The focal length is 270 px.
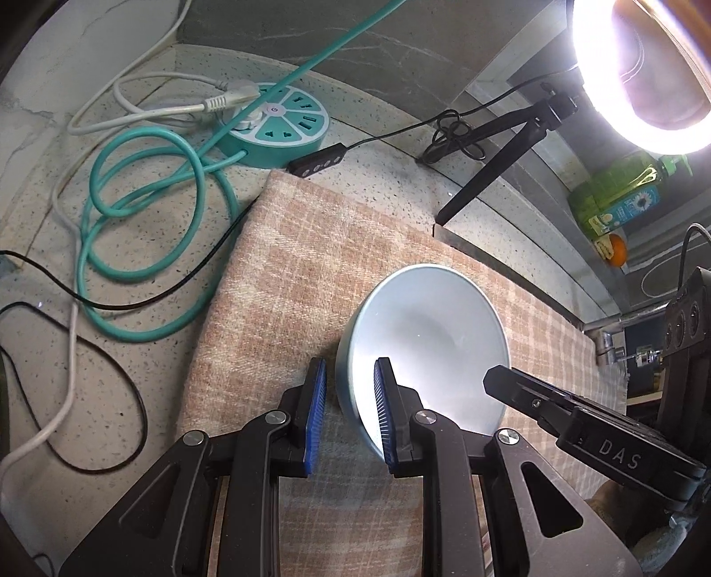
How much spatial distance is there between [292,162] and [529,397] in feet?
0.81

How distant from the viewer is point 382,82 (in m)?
0.24

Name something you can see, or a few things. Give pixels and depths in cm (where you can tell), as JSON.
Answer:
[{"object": "teal round power strip", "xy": [284, 124], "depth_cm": 21.5}, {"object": "pale blue bowl", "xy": [431, 328], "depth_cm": 15.9}, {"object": "beige checked cloth", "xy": [310, 266], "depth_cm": 17.6}, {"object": "ring light", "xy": [644, 66]}]

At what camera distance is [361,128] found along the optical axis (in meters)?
0.29

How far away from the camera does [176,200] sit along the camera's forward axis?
183 mm

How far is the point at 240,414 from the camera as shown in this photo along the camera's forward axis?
131 mm

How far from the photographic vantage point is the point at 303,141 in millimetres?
216

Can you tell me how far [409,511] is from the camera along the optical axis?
15.0 centimetres

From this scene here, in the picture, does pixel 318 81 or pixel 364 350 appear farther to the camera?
pixel 318 81

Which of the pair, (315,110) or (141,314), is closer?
(141,314)

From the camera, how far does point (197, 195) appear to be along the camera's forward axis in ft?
0.50

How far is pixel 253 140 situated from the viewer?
0.640 feet

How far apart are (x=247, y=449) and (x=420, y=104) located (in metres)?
0.35

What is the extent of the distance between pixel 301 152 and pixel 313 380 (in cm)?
20.3

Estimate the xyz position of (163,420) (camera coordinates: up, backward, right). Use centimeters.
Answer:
(-8.4, -13.5, -12.4)

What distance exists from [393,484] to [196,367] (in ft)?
0.48

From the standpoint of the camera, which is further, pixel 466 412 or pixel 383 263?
pixel 383 263

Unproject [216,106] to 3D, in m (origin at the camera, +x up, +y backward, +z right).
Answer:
(0.143, -0.152, -0.102)
